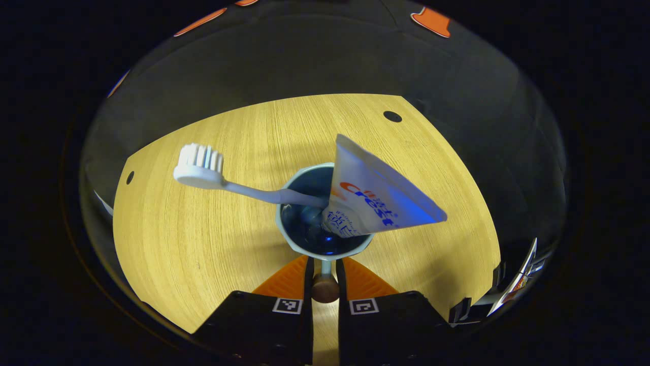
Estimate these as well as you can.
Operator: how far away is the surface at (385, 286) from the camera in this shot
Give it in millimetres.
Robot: The depth is 86 mm.
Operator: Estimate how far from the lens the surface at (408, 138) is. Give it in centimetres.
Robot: I'd say 35.5 cm.
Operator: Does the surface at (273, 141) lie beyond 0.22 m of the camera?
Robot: yes
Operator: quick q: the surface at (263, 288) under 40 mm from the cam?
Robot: no
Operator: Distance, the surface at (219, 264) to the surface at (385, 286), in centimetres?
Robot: Close to 26.4 cm.
